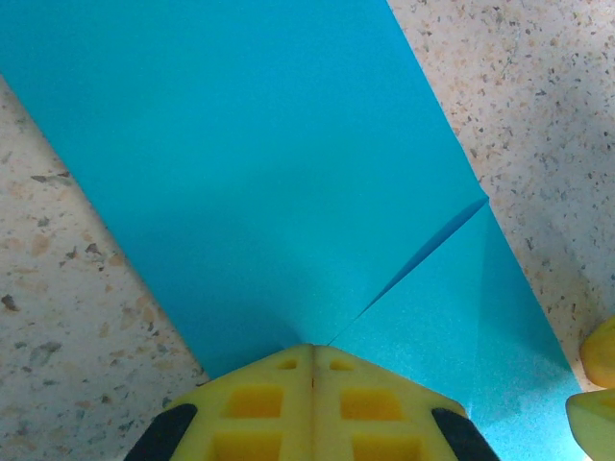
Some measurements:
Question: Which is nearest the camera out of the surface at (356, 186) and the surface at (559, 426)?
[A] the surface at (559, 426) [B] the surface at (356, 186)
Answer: B

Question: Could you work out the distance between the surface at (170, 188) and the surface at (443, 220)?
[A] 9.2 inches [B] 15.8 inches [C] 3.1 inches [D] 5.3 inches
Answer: C

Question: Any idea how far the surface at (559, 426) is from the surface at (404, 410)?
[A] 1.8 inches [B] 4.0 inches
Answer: B

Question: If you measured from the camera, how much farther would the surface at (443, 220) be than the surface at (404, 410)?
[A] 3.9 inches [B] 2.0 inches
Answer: B

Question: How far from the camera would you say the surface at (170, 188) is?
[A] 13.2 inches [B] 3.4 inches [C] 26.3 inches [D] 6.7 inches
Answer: B

